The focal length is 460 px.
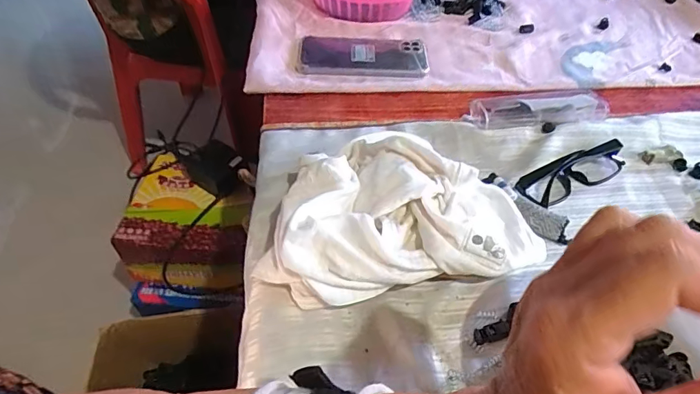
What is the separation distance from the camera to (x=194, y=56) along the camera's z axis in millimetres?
947

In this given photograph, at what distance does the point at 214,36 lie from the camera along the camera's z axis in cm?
95.1

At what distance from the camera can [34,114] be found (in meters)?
1.301

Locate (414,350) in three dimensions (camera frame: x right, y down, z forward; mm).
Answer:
(50, 118, 341)

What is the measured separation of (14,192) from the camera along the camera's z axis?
1.337 m

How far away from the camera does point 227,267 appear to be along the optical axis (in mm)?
786

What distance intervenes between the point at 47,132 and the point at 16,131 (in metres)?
0.069

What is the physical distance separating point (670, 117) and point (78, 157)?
1392 millimetres

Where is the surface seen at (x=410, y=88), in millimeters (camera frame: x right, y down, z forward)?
(80, -139, 603)

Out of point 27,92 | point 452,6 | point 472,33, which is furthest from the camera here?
point 27,92

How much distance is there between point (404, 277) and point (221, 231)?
1.592ft

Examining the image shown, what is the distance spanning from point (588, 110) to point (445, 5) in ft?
1.189

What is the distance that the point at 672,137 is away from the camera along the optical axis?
1.706 ft

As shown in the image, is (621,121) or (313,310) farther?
(621,121)

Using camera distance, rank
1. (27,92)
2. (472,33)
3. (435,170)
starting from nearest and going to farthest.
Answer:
(435,170), (472,33), (27,92)

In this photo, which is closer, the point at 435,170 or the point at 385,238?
the point at 385,238

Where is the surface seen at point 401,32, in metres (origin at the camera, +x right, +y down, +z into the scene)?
(0.081, -0.249, 0.716)

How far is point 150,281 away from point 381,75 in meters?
0.517

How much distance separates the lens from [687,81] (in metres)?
0.609

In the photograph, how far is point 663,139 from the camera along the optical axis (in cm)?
51.5

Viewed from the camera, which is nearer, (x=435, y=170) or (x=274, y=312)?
(x=274, y=312)

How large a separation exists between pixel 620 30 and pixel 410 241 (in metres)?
0.604

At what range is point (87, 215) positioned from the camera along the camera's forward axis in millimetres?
1373
